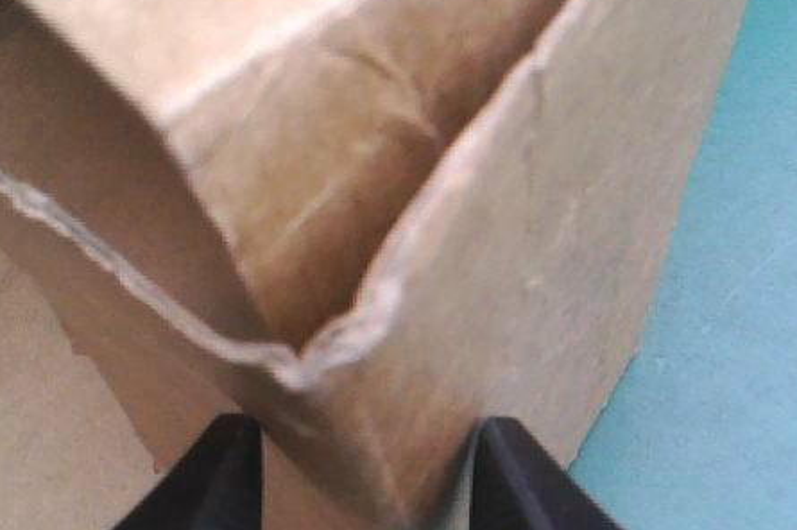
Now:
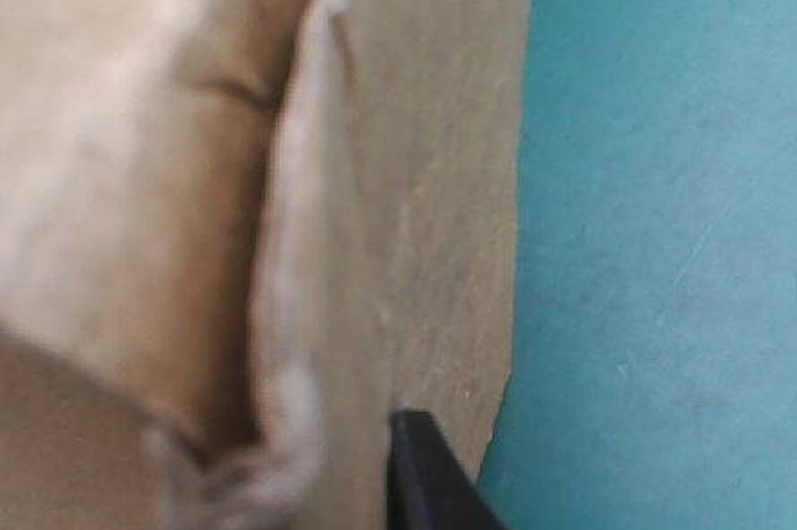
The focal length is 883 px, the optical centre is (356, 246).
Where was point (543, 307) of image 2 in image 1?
hidden
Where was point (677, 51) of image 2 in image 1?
[776, 98]
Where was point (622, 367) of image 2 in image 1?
[659, 361]
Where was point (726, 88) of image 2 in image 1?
out of view
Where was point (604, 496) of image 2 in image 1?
[615, 469]
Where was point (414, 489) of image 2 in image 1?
on the gripper
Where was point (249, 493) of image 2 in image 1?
moved
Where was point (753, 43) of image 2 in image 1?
out of view
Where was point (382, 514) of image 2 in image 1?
on the gripper
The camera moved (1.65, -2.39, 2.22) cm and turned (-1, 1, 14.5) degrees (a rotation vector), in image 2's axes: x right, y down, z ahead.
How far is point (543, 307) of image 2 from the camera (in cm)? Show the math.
In image 1: hidden, so can't triangulate
Estimated depth: about 23.0 cm
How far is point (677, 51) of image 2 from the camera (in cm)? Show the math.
In image 1: (776, 98)
Lens distortion: small
With the camera's turn undone = (776, 98) rotated by (1, -1, -14.5) degrees = (707, -15)
Shift in y = -15 - 51 = -66 px
Pixels from centre = -15 - 246 = -261 px
Depth = (focal length * move down - pixels from centre * move ahead) / shift = (883 * (-2.39) - (-261) * 2.22) / (-66) = (-2110.37 - (-579.42)) / (-66) = -1530.95 / (-66) = 23.2 cm
